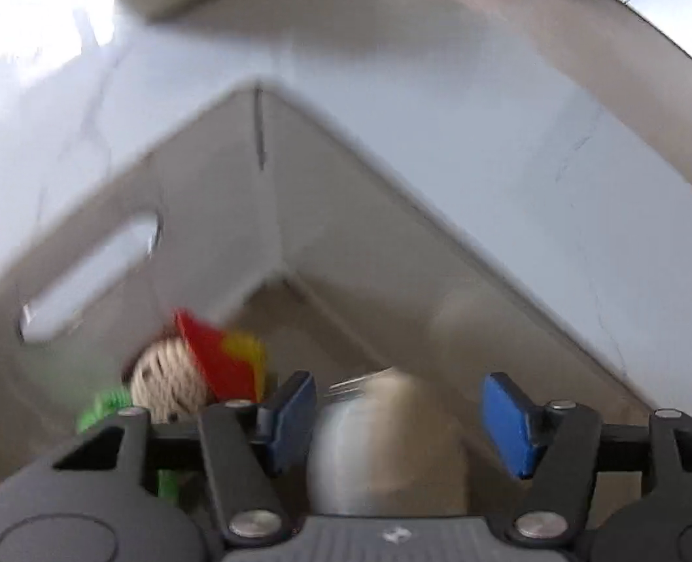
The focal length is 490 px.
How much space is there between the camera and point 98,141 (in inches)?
12.20

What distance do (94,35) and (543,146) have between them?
0.393 meters

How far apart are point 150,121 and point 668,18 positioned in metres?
1.461

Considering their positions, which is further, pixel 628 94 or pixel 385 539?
pixel 628 94

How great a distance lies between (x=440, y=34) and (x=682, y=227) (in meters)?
0.257

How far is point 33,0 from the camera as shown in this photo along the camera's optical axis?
1.252 ft

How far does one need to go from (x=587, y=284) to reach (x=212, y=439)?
0.278 m

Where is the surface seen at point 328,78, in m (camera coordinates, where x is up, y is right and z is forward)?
(0.150, -0.016, 0.341)

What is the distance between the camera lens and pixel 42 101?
12.72 inches

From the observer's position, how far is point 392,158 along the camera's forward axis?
1.038 feet

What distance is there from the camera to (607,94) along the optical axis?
929 millimetres

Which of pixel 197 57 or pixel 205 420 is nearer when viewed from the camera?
pixel 205 420

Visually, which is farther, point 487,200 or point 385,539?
point 487,200

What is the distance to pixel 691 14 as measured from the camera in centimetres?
98.4

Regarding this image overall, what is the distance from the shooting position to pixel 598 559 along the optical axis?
4.7cm

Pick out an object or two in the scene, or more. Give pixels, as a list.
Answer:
- pouch (390, 443)

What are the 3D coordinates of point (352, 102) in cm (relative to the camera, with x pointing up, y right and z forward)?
(12.7, 0.3, 33.3)

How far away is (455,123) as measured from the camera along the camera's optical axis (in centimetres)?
33.3
